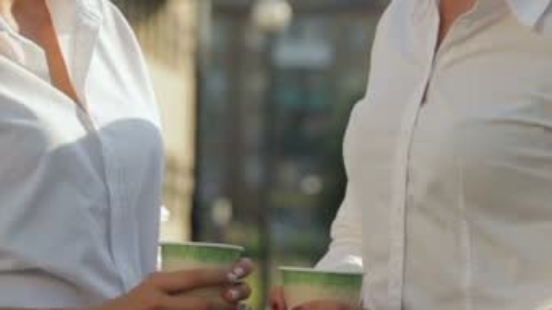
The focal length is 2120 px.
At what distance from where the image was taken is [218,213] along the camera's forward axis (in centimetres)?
4334

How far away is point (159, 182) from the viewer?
3.50 meters

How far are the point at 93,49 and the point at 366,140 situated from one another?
505mm

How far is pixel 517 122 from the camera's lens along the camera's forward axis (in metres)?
3.08

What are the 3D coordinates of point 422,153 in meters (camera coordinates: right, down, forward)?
(0.22, 0.00, 3.14)

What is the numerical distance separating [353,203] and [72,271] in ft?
1.62

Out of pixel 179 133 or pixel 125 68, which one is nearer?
pixel 125 68

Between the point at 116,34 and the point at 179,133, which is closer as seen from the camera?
the point at 116,34

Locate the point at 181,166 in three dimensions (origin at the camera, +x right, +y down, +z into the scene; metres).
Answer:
(-2.32, 0.28, 51.67)

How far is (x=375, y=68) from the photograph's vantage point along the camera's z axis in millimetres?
3407

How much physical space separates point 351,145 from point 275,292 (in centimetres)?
34

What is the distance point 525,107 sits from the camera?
3.08 metres

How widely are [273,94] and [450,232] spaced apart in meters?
38.2

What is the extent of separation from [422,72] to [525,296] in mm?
391

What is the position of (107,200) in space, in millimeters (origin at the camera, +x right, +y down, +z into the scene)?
(-263, 71, 3318)

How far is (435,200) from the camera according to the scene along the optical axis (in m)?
3.13

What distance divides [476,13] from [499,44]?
0.22ft

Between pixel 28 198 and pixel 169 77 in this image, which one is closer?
pixel 28 198

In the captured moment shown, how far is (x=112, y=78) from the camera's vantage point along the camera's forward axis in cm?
351

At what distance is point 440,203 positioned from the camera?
312 cm

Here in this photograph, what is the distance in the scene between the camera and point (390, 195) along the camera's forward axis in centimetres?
321
